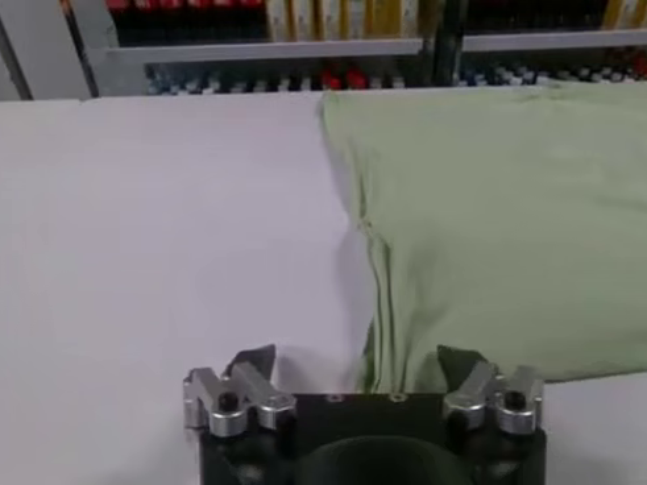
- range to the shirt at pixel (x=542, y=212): 361 mm
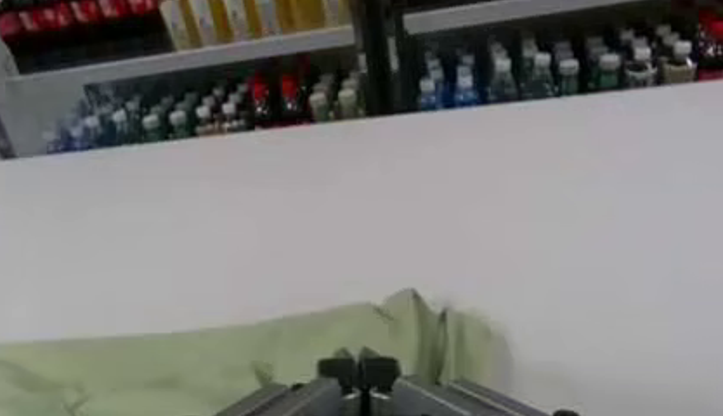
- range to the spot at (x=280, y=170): 523 mm
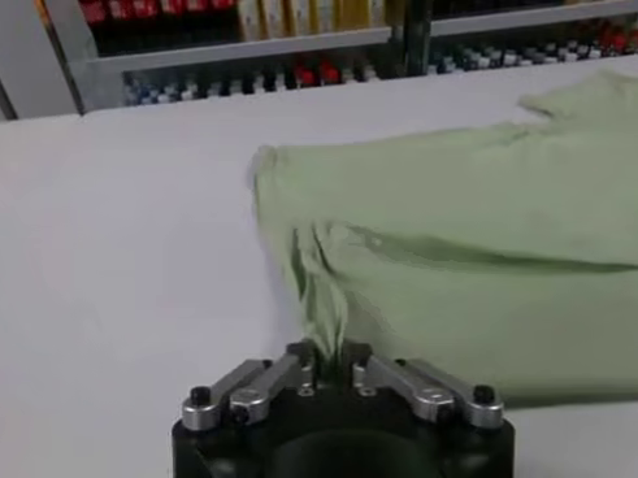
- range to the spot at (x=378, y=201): 401 mm
